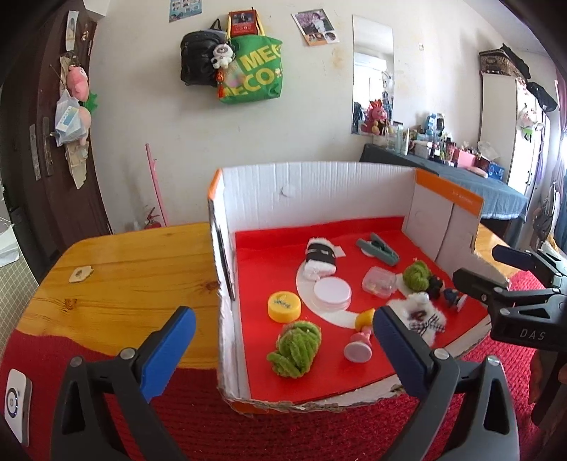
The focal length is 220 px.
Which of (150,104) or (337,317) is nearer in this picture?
(337,317)

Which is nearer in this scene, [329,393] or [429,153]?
[329,393]

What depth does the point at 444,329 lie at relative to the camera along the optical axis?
0.147 metres

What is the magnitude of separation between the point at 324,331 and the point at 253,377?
0.072 meters

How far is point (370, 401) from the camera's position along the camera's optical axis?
89 mm

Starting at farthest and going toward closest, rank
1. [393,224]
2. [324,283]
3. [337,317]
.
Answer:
[393,224], [324,283], [337,317]

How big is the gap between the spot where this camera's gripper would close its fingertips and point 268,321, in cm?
6.4

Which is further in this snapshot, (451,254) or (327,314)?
(451,254)

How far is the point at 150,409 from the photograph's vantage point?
40 mm

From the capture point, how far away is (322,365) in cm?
14.4

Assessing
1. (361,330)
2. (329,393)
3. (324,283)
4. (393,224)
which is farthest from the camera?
(393,224)

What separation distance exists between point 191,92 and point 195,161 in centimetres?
43.0

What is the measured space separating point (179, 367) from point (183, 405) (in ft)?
0.120

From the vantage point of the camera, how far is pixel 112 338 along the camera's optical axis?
0.156 m

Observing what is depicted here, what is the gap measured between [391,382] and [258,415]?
9.5 centimetres

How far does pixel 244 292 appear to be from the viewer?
217mm

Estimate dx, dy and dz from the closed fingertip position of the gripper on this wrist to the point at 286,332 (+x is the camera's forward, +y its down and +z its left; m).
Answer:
(0.013, 0.025, -0.002)

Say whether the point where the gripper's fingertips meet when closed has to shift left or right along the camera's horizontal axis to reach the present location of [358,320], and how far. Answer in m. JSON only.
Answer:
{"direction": "right", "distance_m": 0.062}

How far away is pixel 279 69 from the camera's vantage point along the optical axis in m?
0.810

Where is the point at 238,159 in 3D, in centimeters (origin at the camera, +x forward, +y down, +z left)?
(118.9, -51.2, 26.7)

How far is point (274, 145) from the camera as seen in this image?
1.170 metres

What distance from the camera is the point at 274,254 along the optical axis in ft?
0.887

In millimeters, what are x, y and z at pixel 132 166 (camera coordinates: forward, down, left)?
(1089, -514, 975)

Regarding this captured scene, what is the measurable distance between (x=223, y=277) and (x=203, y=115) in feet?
3.940

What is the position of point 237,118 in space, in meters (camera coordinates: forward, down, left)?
(1.052, -0.717, 0.259)

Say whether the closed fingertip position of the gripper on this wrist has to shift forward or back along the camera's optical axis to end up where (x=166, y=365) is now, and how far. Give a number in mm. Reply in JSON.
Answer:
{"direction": "back", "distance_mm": 60}

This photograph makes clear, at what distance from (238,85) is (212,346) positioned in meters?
1.099
